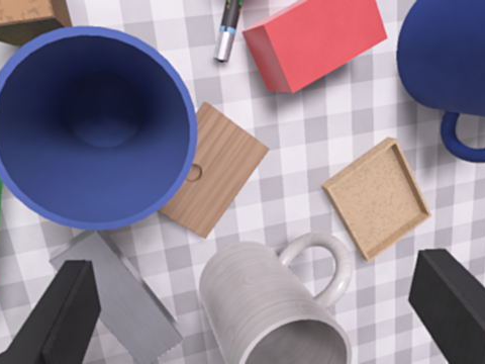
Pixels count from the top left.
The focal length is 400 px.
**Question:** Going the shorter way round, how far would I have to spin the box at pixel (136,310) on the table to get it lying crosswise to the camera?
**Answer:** 60 degrees

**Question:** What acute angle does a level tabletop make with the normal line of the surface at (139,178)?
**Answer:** 6 degrees

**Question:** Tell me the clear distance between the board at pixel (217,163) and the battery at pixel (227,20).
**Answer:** 2.6 centimeters

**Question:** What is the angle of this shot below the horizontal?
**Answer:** 67 degrees

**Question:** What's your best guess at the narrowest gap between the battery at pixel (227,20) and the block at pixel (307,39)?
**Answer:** 0.5 centimeters

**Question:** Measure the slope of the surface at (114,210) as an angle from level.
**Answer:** 84 degrees

